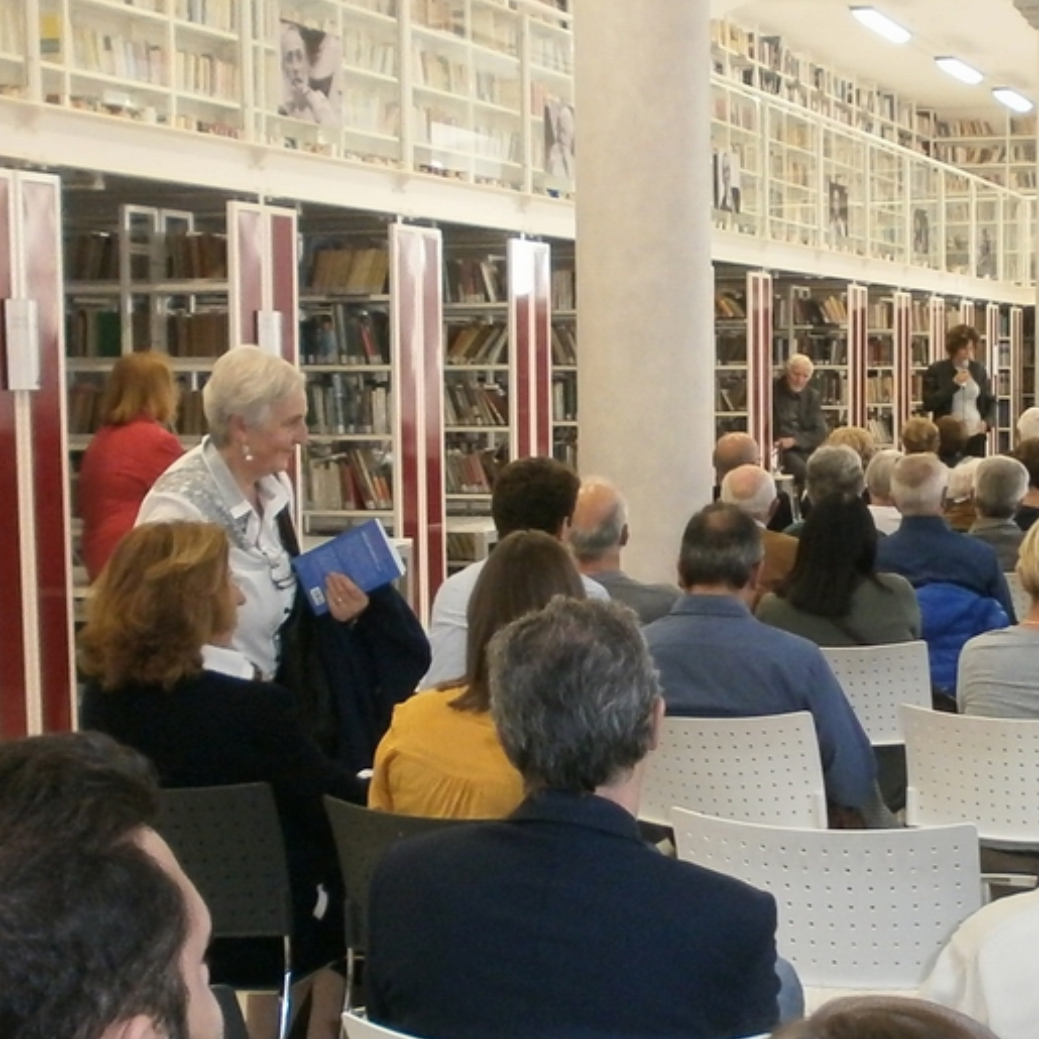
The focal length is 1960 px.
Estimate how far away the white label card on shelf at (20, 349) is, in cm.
664.5
